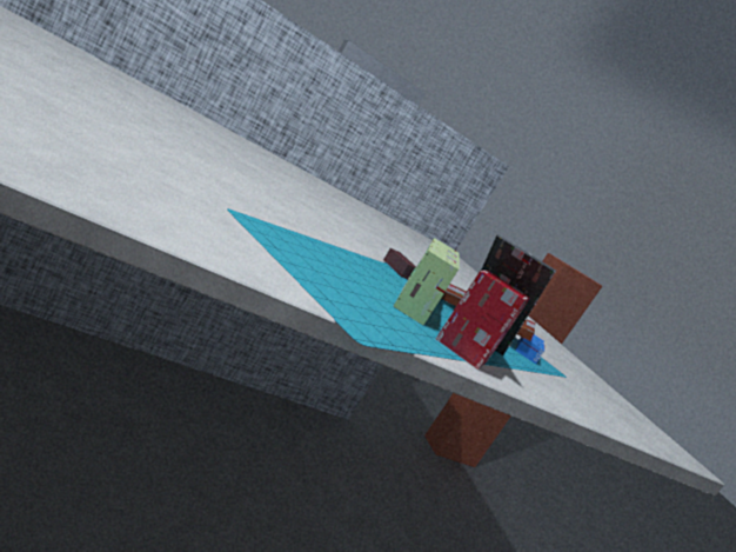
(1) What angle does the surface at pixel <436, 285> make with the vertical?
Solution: 0°
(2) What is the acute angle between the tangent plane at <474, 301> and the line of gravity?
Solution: 0°
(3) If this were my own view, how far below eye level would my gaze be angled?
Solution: 12°
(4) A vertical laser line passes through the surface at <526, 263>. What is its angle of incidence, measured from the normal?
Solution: 48°
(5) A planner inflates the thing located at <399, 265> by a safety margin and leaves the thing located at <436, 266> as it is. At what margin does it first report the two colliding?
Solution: 35 mm
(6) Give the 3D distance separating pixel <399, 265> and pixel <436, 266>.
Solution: 274 mm
